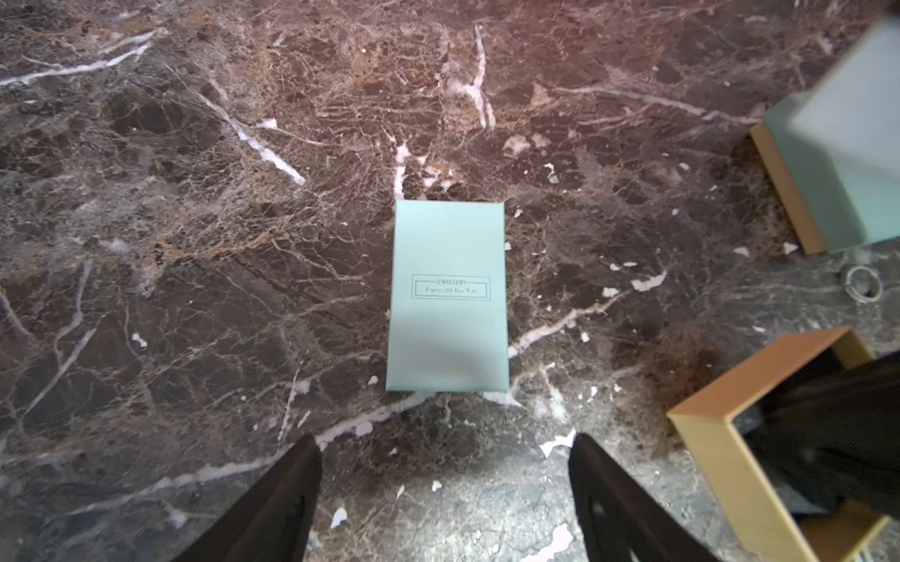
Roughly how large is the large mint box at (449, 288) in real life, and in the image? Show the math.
Actual size ≈ 7.9 cm
Edges: (447, 391), (451, 201)
Size in pixels = √((451 − 447)² + (391 − 201)²) = 190 px
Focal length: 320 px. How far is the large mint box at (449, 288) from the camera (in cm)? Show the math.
Depth = focal length × actual size / size in pixels = 320 × 7.9 / 190 = 13.3 cm
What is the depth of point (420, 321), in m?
0.136
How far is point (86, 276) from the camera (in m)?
0.163
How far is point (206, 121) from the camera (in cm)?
18.4
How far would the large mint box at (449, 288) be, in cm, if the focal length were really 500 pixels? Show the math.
Depth = focal length × actual size / size in pixels = 500 × 7.9 / 190 = 20.8 cm
